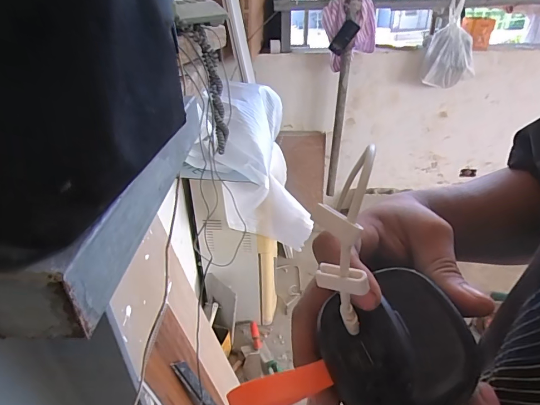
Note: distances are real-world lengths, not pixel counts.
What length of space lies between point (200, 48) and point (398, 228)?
0.58 metres

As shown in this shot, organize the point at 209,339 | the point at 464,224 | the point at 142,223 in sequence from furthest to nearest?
the point at 209,339
the point at 464,224
the point at 142,223

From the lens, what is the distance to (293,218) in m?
1.34

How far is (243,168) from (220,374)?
71.5 centimetres

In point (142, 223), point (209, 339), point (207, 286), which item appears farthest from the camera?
point (207, 286)

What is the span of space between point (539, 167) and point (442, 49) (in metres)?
1.66

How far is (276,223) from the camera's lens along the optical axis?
136.1 cm

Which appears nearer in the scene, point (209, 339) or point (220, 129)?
point (220, 129)

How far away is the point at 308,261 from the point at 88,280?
1820 mm

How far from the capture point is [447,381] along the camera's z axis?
0.17m

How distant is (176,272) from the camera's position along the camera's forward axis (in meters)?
1.06

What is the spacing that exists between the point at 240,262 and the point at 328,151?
3.281 ft

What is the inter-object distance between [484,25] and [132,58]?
2.10 metres

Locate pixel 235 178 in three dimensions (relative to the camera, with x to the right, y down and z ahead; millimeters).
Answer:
(-111, -75, 1169)

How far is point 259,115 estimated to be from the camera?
122.2 cm

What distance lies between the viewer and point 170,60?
298 millimetres

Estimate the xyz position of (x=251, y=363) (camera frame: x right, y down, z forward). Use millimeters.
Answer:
(-73, 629, 1432)

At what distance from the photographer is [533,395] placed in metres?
0.22

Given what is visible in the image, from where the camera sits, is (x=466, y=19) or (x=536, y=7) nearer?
(x=466, y=19)

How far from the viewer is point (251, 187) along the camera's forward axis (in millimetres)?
1147

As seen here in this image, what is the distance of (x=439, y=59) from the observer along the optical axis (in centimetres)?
176.3

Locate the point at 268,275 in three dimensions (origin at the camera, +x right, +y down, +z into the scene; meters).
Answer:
(-0.008, 0.311, 1.563)
